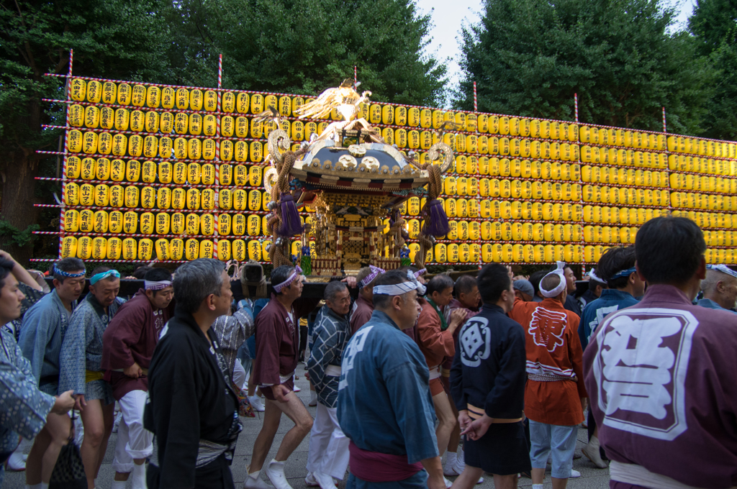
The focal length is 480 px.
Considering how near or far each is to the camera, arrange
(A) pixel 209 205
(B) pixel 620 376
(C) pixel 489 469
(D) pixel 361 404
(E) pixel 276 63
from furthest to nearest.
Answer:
1. (E) pixel 276 63
2. (A) pixel 209 205
3. (C) pixel 489 469
4. (D) pixel 361 404
5. (B) pixel 620 376

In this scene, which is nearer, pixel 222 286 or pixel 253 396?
pixel 222 286

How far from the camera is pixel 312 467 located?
397 centimetres

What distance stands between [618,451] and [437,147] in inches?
297

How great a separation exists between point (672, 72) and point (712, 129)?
385 cm

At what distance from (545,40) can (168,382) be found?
18.2 m

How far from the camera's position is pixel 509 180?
13.8 meters

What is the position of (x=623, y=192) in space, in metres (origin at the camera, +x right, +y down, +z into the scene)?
(7.78, -1.59, 14.71)

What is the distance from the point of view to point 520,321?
4.05 metres

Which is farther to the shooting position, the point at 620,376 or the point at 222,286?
the point at 222,286

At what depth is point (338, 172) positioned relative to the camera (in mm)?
7578

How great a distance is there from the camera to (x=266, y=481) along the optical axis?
162 inches

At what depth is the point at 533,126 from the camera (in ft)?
46.3

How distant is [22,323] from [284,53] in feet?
44.0

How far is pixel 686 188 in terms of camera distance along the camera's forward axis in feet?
50.8

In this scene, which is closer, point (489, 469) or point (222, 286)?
point (222, 286)

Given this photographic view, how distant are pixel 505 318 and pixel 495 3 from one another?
61.5ft

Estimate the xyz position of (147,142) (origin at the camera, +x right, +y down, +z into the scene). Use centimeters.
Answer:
(-515, -239, 1123)

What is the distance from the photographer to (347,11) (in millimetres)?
16500

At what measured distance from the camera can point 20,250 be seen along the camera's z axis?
12289mm

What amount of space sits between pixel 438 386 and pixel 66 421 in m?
2.80

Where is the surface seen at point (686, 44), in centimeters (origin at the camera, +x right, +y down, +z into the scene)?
(1119, -706, 1698)

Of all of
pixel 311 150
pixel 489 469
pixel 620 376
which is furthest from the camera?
pixel 311 150
